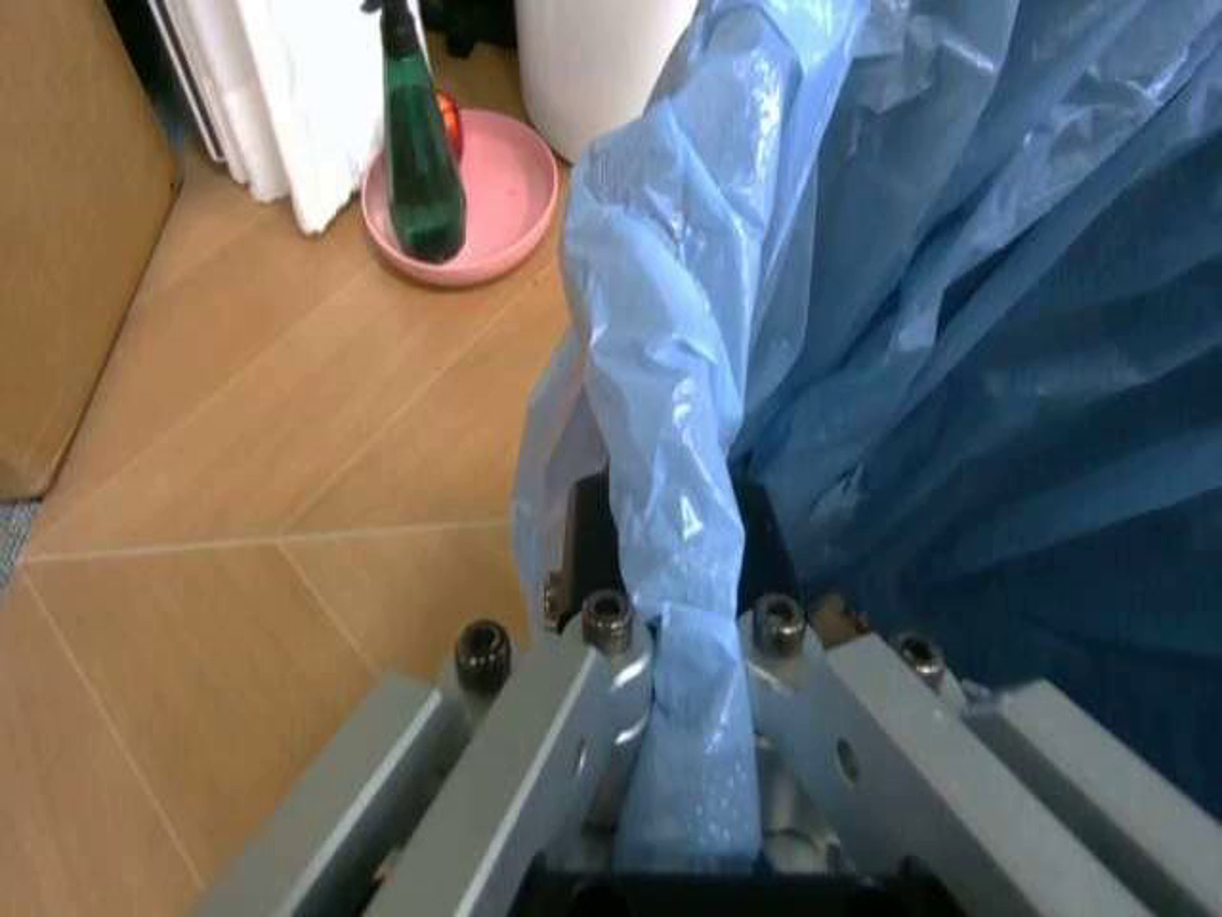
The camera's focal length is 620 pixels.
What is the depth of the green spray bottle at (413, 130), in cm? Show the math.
Real size ≈ 5.5 cm
Edge pixels: (385, 134), (446, 126)
Size in the image = √((446 − 385)² + (134 − 126)²) = 62 px
Distance from the camera = focal length × real size / size in the image = 620 × 5.5 / 62 = 55.0 cm
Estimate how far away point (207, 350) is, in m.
0.584
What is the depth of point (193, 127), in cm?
72.3
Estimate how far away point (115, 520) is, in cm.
50.2
